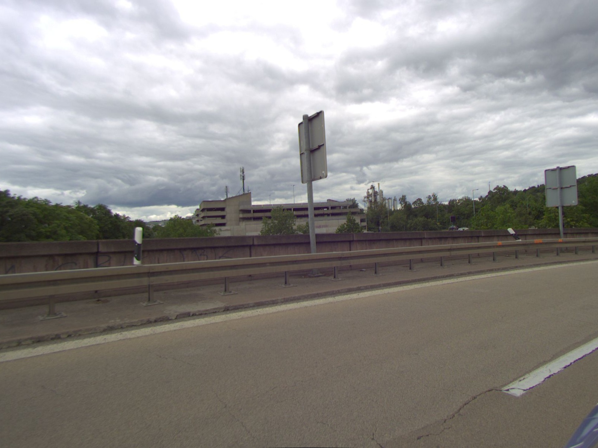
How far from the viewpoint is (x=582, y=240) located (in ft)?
45.7

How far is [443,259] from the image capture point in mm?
11919

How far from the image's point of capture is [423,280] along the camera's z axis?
8462 millimetres

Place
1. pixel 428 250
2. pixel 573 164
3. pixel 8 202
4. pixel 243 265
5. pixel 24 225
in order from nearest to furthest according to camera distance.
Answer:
1. pixel 243 265
2. pixel 428 250
3. pixel 573 164
4. pixel 8 202
5. pixel 24 225

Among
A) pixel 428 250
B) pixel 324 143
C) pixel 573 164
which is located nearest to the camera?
pixel 324 143

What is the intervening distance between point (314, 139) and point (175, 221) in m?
46.7

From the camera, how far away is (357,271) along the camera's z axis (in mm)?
9487

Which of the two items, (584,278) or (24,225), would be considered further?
(24,225)

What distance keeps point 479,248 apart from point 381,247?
9.86ft

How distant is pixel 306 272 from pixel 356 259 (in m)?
1.44

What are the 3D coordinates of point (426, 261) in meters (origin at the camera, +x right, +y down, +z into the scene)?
(3.96, 1.13, 11.40)

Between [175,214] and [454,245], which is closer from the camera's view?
[454,245]

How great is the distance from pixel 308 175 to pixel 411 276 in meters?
3.39

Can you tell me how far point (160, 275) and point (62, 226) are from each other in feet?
189

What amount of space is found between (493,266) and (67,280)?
1022 centimetres

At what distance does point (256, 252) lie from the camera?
8383mm

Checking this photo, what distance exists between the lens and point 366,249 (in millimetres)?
8439

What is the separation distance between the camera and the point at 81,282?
522 cm

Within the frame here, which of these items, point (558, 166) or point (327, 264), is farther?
point (558, 166)

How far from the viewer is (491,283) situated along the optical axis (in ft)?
26.9

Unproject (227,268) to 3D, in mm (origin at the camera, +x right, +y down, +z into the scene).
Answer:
(-1254, 745, 6573)

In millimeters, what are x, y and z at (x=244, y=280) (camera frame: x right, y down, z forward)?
(-1191, 1178, 8172)

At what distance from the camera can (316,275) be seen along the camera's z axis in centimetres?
870
